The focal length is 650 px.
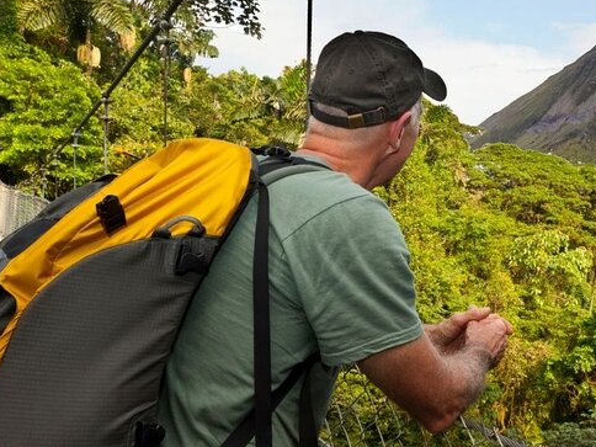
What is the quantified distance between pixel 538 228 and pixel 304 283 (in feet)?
68.7

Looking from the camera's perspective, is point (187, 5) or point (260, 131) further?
point (260, 131)

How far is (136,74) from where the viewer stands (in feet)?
71.1

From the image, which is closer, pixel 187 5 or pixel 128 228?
pixel 128 228

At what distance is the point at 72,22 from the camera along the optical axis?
871 inches

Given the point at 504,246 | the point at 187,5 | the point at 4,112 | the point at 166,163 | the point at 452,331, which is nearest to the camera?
the point at 166,163

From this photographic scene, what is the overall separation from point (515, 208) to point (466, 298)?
400 inches

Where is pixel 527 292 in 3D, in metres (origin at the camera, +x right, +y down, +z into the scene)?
(6.03, 1.81, 16.92)

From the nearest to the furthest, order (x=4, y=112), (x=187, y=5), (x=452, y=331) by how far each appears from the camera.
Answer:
(x=452, y=331)
(x=187, y=5)
(x=4, y=112)

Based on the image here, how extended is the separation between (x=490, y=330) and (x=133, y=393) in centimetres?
56

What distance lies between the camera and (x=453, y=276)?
515 inches

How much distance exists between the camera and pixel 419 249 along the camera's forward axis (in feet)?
45.8

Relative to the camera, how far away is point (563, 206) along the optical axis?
2208 centimetres

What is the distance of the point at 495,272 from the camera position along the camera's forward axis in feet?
54.1

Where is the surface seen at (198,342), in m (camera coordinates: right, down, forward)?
(-0.12, 0.15, 0.80)

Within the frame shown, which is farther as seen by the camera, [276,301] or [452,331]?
[452,331]

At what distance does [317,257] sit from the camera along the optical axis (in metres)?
0.75

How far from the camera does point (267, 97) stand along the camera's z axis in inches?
718

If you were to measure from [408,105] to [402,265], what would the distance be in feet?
0.98

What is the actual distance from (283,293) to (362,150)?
27 centimetres

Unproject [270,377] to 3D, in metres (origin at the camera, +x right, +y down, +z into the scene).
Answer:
(-0.03, 0.19, 0.79)

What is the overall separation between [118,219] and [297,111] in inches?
580

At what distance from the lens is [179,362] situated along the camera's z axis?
0.81 meters
